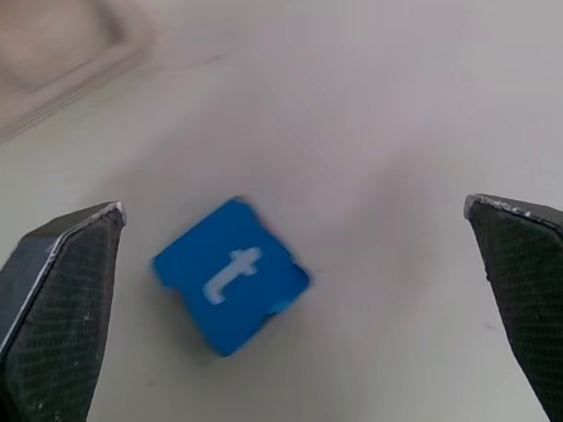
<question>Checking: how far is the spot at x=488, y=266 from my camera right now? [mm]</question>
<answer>99 millimetres.</answer>
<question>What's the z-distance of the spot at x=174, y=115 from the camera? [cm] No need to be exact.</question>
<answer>14 centimetres.</answer>
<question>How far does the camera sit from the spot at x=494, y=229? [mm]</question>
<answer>95 millimetres.</answer>
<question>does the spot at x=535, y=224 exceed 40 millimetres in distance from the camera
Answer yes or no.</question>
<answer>Yes.</answer>
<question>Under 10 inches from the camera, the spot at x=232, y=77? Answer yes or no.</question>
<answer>Yes.</answer>
